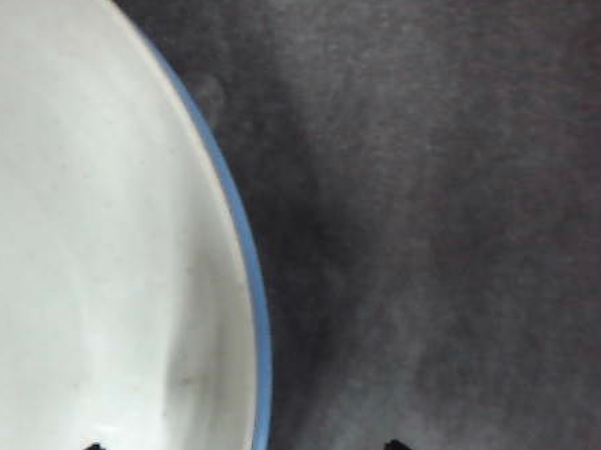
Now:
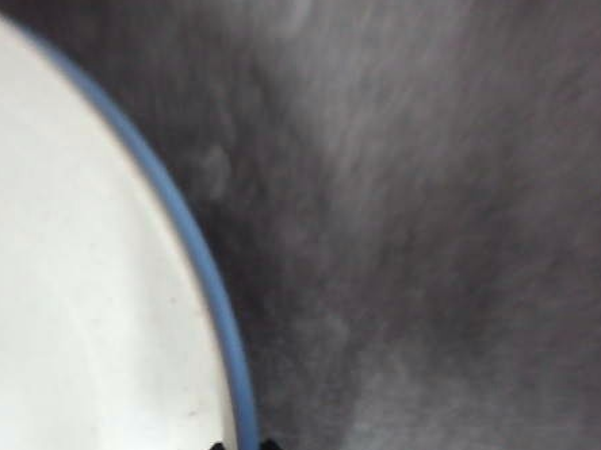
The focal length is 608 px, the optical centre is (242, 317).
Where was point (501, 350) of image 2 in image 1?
[505, 307]
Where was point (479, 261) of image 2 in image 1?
[488, 212]
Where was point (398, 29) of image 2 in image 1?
out of view
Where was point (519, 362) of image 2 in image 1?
[523, 320]
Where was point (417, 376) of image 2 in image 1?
[416, 332]
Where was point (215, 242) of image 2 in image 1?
hidden
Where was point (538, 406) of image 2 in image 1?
[539, 365]
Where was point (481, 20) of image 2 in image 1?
out of view
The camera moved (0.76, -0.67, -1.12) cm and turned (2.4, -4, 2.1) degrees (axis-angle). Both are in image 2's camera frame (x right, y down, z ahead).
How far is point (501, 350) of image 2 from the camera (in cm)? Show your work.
In image 1: (505, 307)
Lens distortion: small
Without the rotation = (505, 307) rotated by (-2.4, 4, -2.1) degrees = (557, 322)
Parallax in x = 557 − 501 = 56 px
Pixels from centre = 557 − 242 = 315 px
Depth = (focal length × move right − pixels from centre × move ahead) ÷ parallax = (608 × 0.76 − 315 × (-1.12)) ÷ 56 = (462.08 − (-352.8)) ÷ 56 = 814.88 ÷ 56 = 14.6 cm
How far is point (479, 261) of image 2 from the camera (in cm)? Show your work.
In image 1: (488, 212)
Lens distortion: small
Without the rotation = (488, 212) rotated by (-2.4, 4, -2.1) degrees = (533, 225)
Parallax in x = 533 − 479 = 54 px
Pixels from centre = 533 − 242 = 291 px
Depth = (focal length × move right − pixels from centre × move ahead) ÷ parallax = (608 × 0.76 − 291 × (-1.12)) ÷ 54 = (462.08 − (-325.92)) ÷ 54 = 788 ÷ 54 = 14.6 cm
